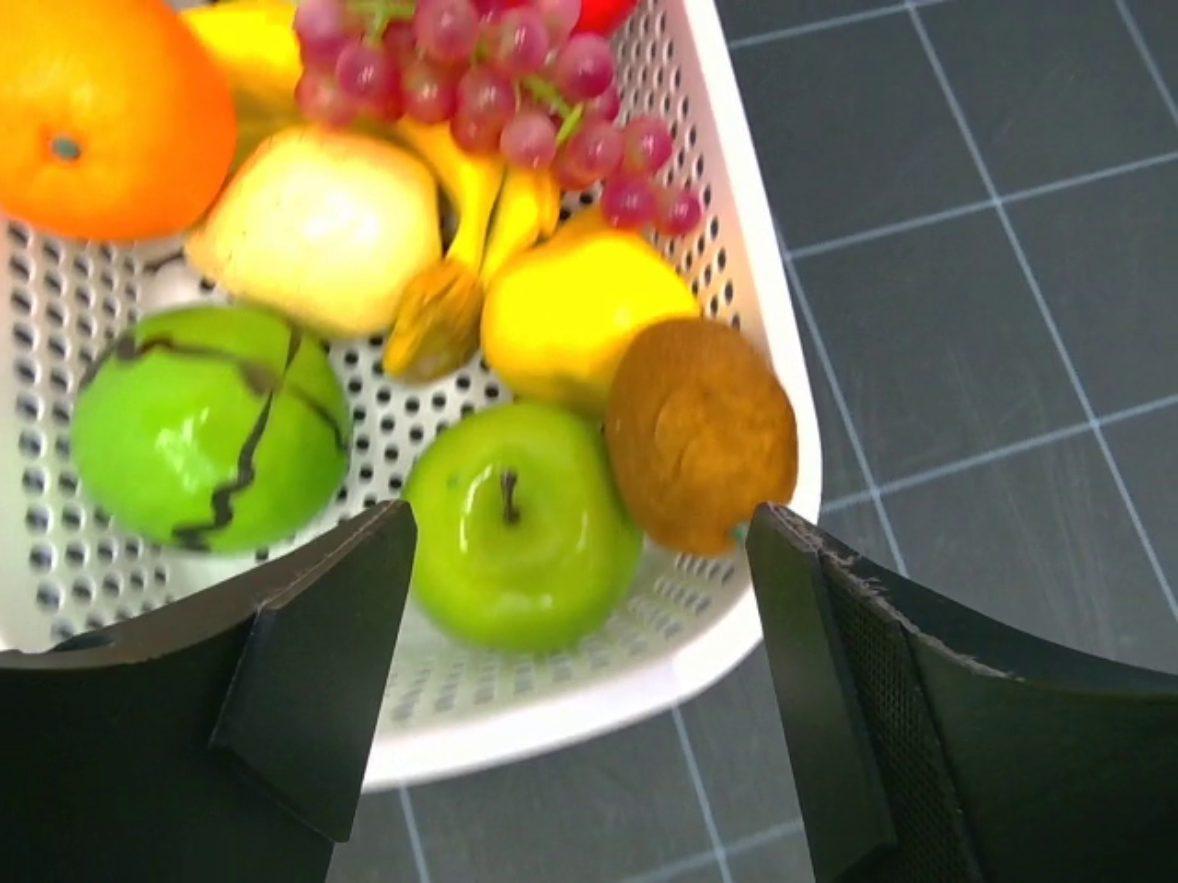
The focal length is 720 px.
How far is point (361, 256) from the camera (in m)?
0.233
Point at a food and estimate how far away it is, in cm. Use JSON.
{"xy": [529, 543], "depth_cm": 21.0}
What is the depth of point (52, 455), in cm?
21.5
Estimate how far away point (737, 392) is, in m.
0.180
